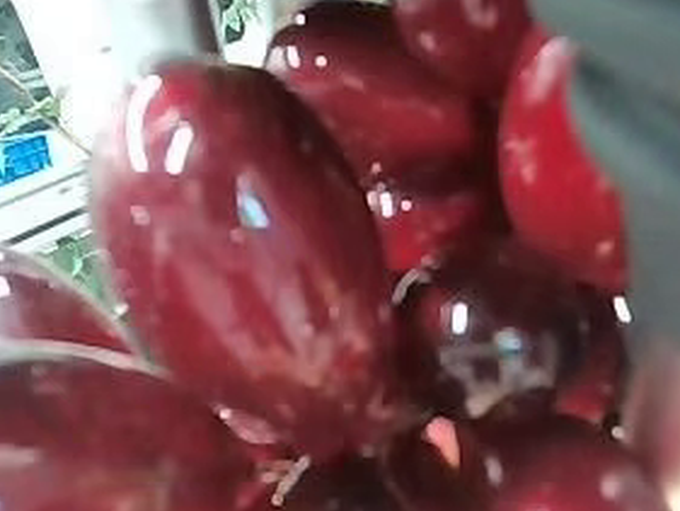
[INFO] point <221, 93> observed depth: 0.075 metres.
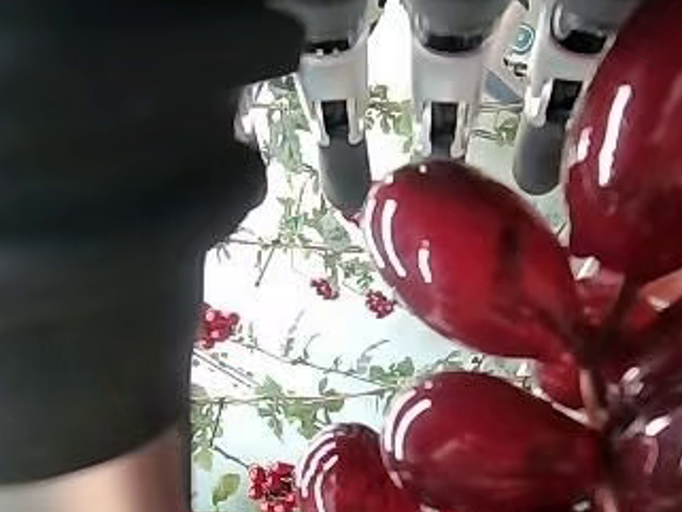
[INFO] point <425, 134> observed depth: 0.176 metres.
